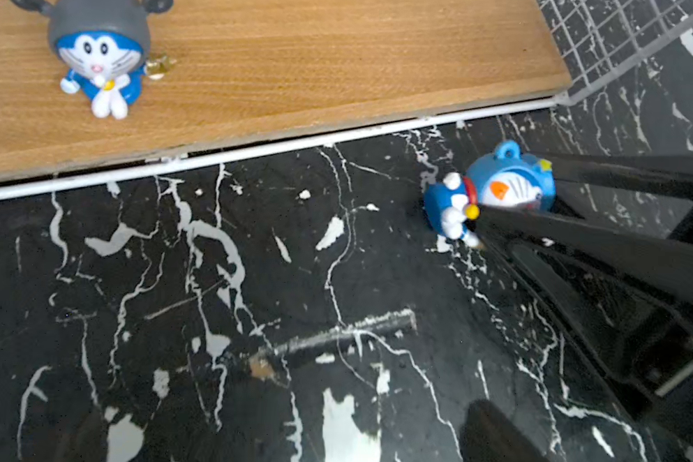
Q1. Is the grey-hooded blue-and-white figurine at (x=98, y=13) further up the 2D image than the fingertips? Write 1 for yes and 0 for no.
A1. 1

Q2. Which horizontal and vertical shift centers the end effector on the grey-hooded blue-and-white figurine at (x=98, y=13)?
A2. Left 54 mm / up 63 mm

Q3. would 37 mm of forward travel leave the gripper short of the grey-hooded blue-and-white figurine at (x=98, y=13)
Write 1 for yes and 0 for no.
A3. 1

